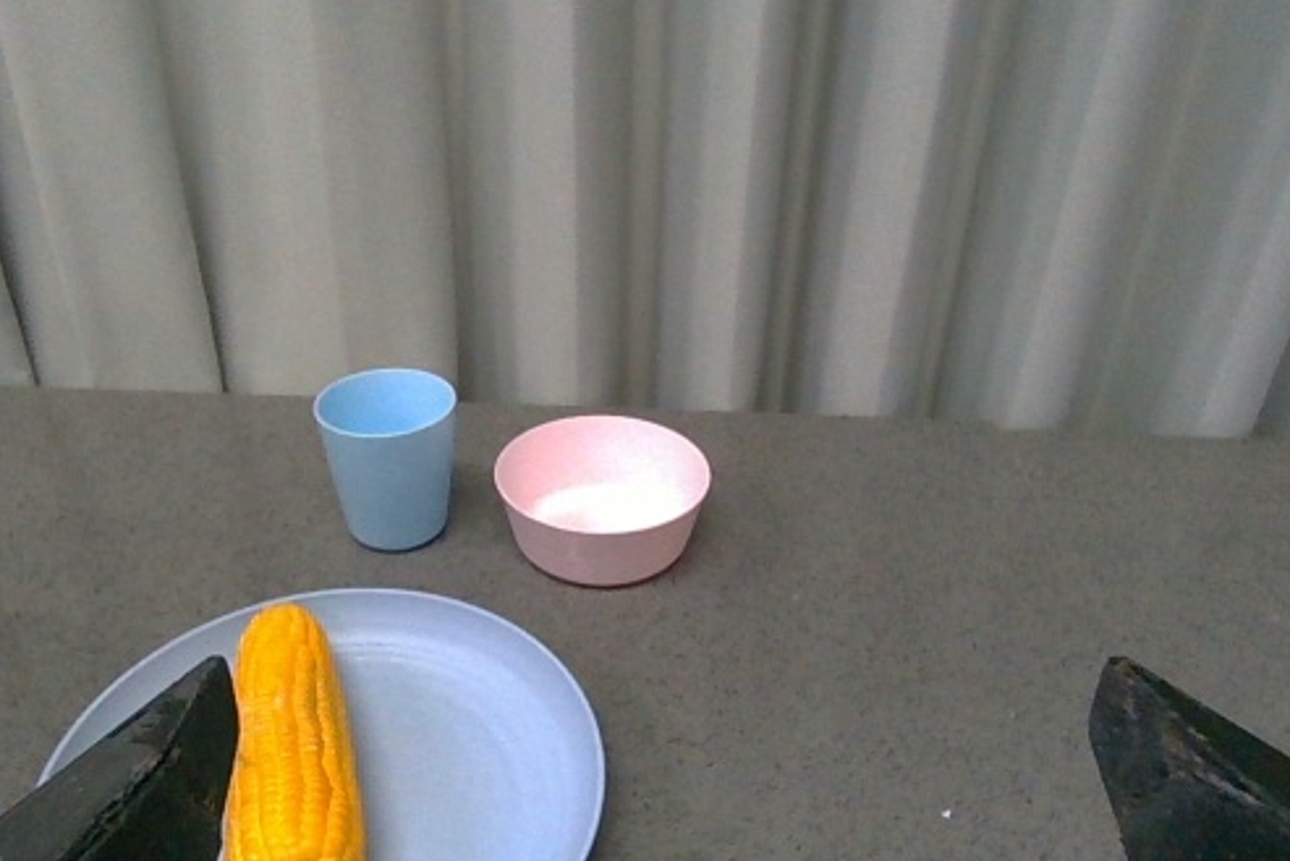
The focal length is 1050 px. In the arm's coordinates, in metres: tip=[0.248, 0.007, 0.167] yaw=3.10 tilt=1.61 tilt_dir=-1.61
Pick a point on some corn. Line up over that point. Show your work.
Corn: at (291, 802)
Spot straight below the gripper: below the picture
Offset right in the picture ≈ -0.110 m
Offset up in the picture ≈ 0.196 m
Picture right, in the arm's axes = (cos(yaw), sin(yaw)) = (cos(3.10), sin(3.10)) = (-0.999, 0.042)
Picture up, in the arm's axes = (-sin(yaw), cos(yaw)) = (-0.042, -0.999)
Move = offset right * picture right + offset up * picture up = -0.110 * (-0.999, 0.042) + 0.196 * (-0.042, -0.999) = (0.102, -0.200) m
New position = tip + move = (0.248, 0.007) + (0.102, -0.200) = (0.350, -0.193) m
Length of the move = sqrt(0.102^2 + (-0.200)^2) = 0.225 m
Already lined up (within 0.02 m)? 0.225 >= 0.02, so no
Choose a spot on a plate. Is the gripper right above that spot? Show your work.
Plate: at (480, 749)
Spot straight below the gripper: below the picture
Offset right in the picture ≈ -0.049 m
Offset up in the picture ≈ 0.263 m
Picture right, in the arm's axes = (cos(yaw), sin(yaw)) = (cos(3.10), sin(3.10)) = (-0.999, 0.042)
Picture up, in the arm's axes = (-sin(yaw), cos(yaw)) = (-0.042, -0.999)
Move = offset right * picture right + offset up * picture up = -0.049 * (-0.999, 0.042) + 0.263 * (-0.042, -0.999) = (0.038, -0.265) m
New position = tip + move = (0.248, 0.007) + (0.038, -0.265) = (0.286, -0.258) m
Length of the move = sqrt(0.038^2 + (-0.265)^2) = 0.268 m
Lined up (within 0.02 m)? 0.268 >= 0.02, so no
